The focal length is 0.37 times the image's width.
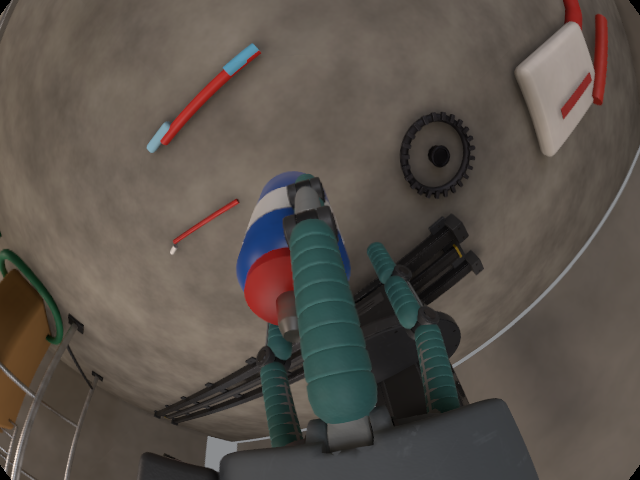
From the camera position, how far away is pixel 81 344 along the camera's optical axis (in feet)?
2.946

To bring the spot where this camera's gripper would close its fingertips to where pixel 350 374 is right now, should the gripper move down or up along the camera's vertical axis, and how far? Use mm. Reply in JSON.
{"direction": "down", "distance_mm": 22}

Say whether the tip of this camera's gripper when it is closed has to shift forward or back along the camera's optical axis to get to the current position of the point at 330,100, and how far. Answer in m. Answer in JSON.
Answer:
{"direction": "forward", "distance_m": 0.282}

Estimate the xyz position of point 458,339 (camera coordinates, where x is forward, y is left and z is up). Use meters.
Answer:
(0.576, -0.413, -0.297)

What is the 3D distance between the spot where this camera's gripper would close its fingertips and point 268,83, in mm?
440

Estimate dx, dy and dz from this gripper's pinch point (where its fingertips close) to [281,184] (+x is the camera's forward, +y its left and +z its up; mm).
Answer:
(5, 33, 49)

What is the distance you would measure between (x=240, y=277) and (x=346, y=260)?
61 millimetres

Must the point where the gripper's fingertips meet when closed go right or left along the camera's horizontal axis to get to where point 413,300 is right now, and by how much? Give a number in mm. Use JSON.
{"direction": "right", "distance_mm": 55}

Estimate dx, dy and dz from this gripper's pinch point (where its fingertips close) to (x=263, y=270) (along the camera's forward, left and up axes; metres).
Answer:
(-0.066, 0.030, -0.010)

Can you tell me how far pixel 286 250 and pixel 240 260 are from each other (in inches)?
1.22

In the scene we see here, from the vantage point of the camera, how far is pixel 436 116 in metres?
0.458

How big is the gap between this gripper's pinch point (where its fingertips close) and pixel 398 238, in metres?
0.541

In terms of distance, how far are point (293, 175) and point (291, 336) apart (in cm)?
14.3

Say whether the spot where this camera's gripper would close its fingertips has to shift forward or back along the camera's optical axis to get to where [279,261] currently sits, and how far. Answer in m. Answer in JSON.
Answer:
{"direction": "back", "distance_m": 0.068}

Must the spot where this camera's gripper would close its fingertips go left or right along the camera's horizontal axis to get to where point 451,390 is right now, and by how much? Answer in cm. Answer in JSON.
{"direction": "right", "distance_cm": 5.7}

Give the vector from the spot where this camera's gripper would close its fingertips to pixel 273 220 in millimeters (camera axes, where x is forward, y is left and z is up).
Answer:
(-50, 28, 16)

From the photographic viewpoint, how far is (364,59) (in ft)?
1.346

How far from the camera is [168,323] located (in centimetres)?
78.2

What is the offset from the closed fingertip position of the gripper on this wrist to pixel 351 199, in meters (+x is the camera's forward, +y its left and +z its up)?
(0.414, -0.077, 0.108)

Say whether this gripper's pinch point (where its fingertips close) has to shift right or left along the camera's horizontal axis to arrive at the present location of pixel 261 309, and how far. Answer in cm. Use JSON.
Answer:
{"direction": "left", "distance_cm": 3.4}
